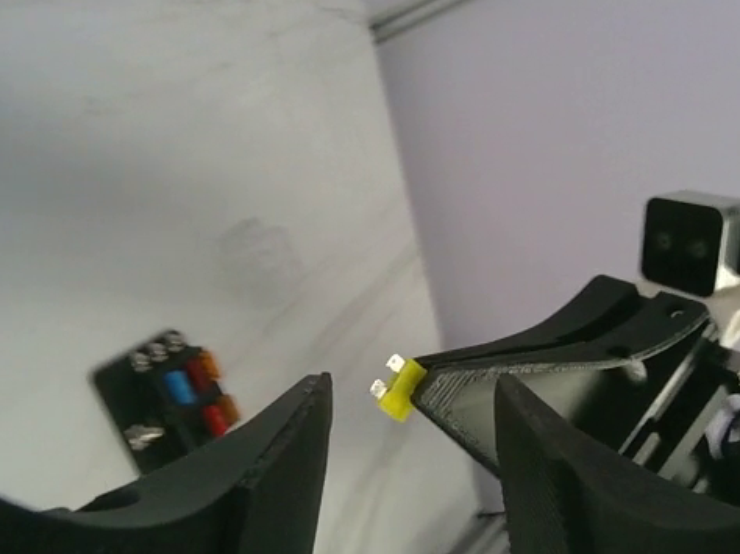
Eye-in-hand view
The depth of pixel (x=35, y=323) is 12.5 inches.
The photo places pixel (x=323, y=412) at a depth of 5.6 inches.
The distance from the camera to pixel (x=639, y=340) is 8.7 inches.
By my estimate, pixel (x=672, y=493) is 2.8 inches from the camera.
The estimated depth of pixel (x=328, y=211) from the camera is 24.3 inches.
Between pixel (x=323, y=412) and pixel (x=170, y=362), the distance is 9.6 inches.
The estimated distance from pixel (x=263, y=237) to pixel (x=35, y=323) is 8.5 inches.
Pixel (x=170, y=362) sits 14.2 inches from the camera.
